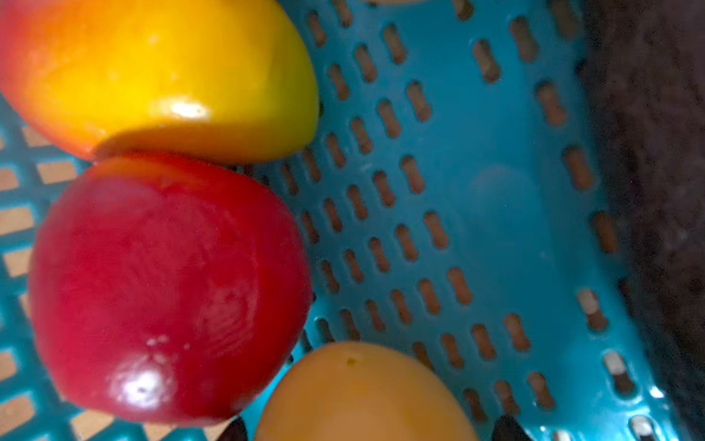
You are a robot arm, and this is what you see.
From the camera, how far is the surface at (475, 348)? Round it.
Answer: 4 in
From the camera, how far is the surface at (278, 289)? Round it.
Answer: 3 in
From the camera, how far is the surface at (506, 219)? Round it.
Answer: 4 in
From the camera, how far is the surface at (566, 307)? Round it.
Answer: 4 in
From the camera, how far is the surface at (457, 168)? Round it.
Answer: 4 in
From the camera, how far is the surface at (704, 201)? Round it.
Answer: 2 in
